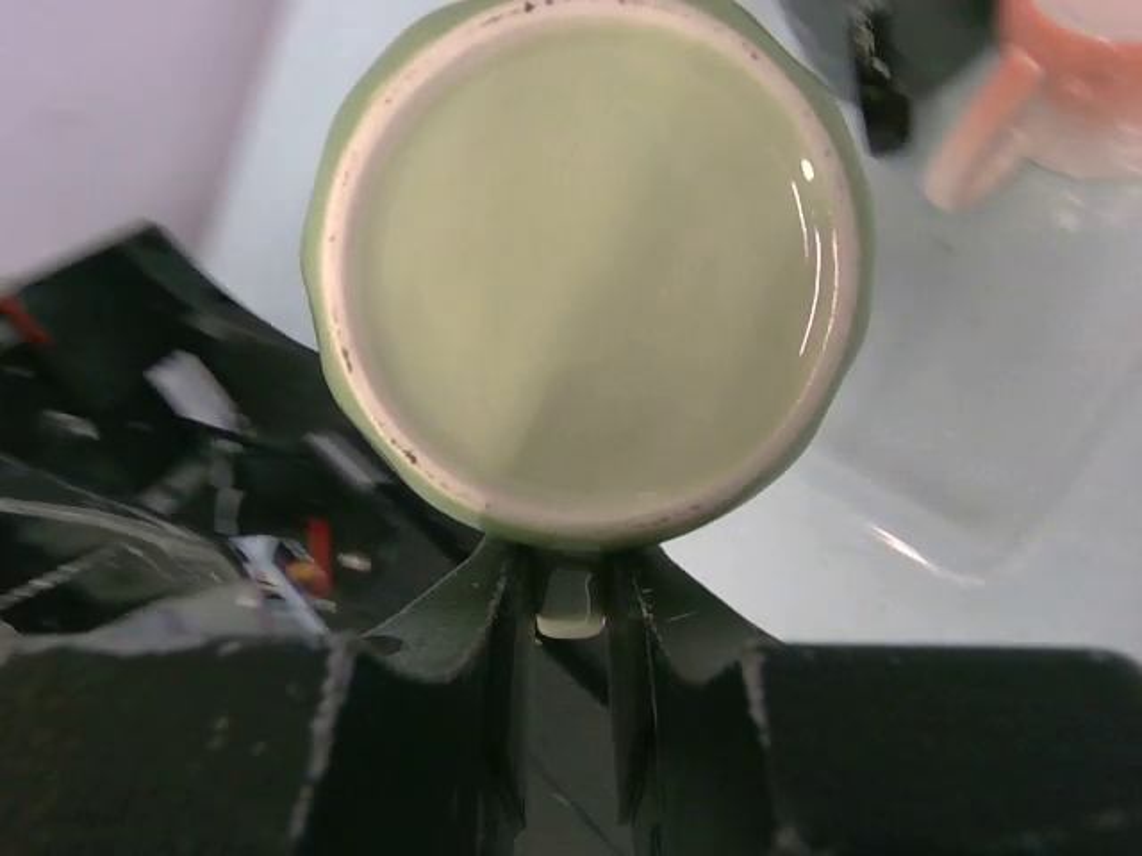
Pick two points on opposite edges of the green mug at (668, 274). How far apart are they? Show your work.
Actual size ≈ 7.6 cm
Edge pixels: (306, 274), (869, 274)
Apparent size = 869 - 306 = 563 px
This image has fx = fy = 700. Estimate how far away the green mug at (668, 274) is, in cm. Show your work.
Depth = focal length · actual size / apparent size = 700 · 7.6 / 563 = 9.4 cm
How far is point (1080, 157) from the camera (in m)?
0.279
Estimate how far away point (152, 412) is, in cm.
27.7
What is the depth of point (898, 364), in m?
0.314
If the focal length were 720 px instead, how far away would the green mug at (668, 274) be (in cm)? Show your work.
Depth = focal length · actual size / apparent size = 720 · 7.6 / 563 = 9.7 cm
